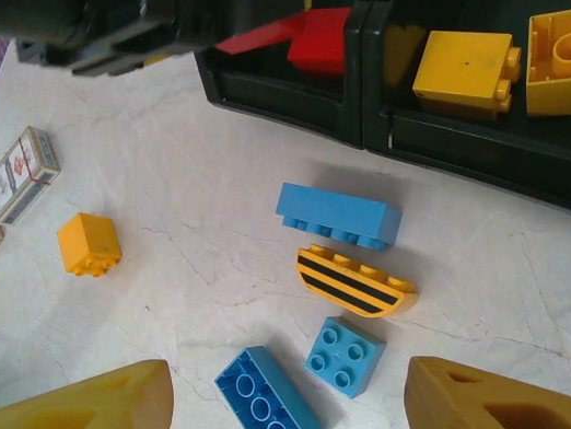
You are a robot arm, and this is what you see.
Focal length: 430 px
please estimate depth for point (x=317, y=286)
0.229 m
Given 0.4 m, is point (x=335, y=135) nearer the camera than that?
yes
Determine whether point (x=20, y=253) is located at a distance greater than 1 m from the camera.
no
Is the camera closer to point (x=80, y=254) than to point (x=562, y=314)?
no
